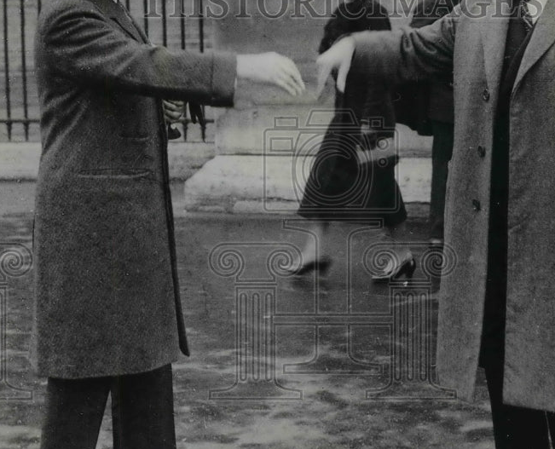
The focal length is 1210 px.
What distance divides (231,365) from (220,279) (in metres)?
1.73

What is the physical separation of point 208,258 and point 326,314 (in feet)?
5.49

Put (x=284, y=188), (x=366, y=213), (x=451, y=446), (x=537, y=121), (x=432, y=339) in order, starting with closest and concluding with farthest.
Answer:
(x=537, y=121) < (x=451, y=446) < (x=432, y=339) < (x=366, y=213) < (x=284, y=188)

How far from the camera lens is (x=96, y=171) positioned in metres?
3.62

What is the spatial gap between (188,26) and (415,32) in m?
11.1

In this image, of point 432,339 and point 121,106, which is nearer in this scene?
point 121,106

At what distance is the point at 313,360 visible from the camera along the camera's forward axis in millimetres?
5549

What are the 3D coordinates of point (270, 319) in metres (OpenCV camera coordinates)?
(-0.03, 0.49, 6.25)

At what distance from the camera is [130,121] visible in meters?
3.64

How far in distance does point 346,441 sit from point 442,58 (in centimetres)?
153

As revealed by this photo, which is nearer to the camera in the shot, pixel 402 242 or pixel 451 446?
pixel 451 446

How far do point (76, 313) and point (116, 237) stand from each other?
0.26m

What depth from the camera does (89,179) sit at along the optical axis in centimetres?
362

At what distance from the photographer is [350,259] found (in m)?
7.47

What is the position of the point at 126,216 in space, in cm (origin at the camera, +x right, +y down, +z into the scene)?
(-45, -2, 367)

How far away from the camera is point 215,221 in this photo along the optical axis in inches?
355

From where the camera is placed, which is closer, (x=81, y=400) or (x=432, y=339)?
(x=81, y=400)

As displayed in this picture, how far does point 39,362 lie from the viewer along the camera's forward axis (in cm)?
367

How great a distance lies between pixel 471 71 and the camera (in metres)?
3.55

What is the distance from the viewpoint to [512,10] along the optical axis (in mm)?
3522

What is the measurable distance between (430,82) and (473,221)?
12.4 feet

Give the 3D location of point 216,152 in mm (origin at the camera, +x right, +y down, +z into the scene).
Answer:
(-512, -605, 10113)

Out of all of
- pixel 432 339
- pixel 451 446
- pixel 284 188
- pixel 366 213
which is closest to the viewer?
pixel 451 446
